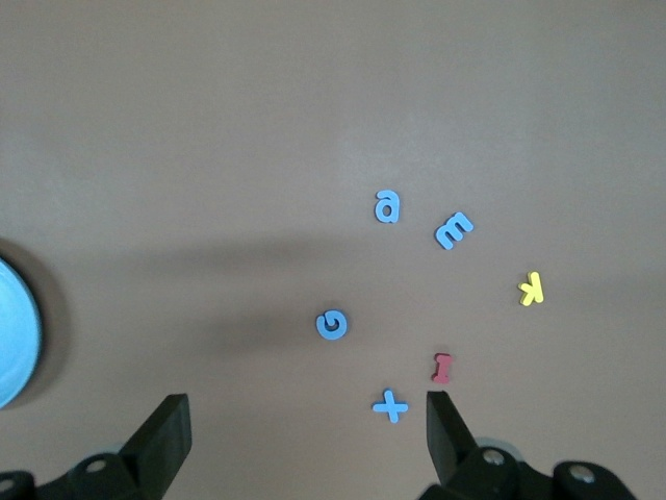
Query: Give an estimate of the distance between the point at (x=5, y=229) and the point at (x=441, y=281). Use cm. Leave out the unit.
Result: 47.1
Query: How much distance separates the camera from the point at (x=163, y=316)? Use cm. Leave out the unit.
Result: 43.7
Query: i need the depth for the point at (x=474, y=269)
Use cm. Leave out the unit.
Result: 42.8
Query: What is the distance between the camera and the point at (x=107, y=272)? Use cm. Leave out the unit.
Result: 43.3
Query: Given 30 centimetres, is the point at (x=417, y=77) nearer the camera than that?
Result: nope
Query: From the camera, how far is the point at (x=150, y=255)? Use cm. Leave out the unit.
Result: 43.0
